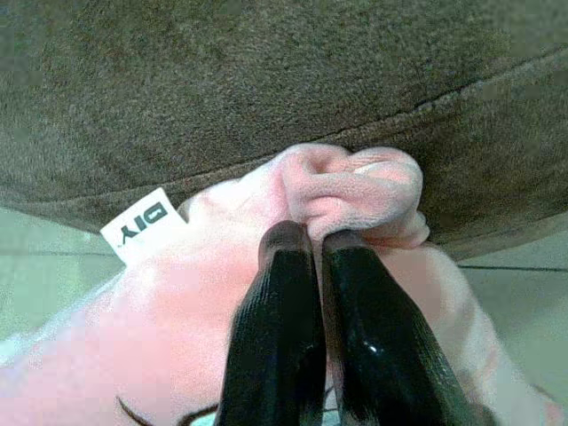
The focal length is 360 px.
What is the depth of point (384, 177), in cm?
9.5
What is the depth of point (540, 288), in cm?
34.0
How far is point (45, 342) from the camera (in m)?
0.136
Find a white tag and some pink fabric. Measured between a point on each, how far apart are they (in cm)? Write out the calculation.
White tag: at (151, 224), depth ≈ 12.4 cm
Pink fabric: at (145, 341), depth ≈ 11.2 cm
Difference across the image ≈ 3.6 cm
Depth difference = 12.4 - 11.2 = 1.2 cm
Straight-line distance = √(difference across the image² + depth difference²) = √(3.6² + 1.2²) = 3.8 cm
